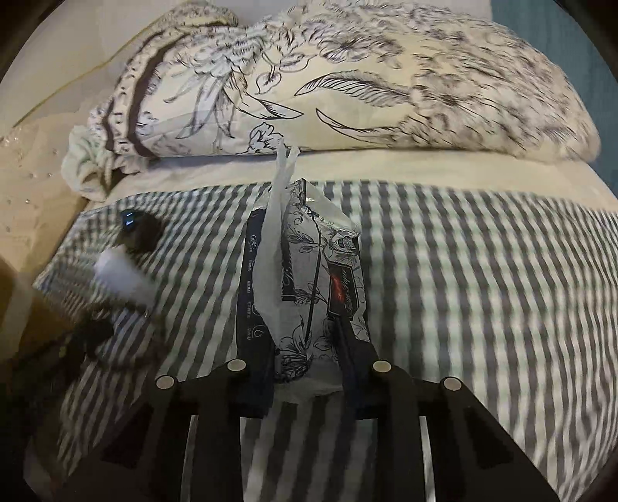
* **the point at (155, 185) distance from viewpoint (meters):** 0.37
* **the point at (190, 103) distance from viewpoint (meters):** 0.24
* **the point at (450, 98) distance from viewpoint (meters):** 0.20
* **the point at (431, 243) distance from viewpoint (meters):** 0.18
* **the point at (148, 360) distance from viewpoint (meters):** 0.15
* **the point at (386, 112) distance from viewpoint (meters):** 0.23
